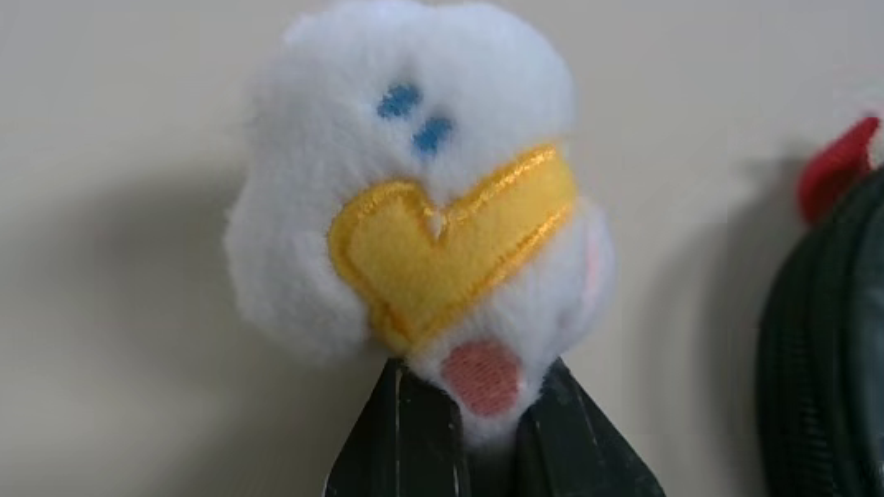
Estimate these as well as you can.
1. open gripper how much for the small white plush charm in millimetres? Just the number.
50
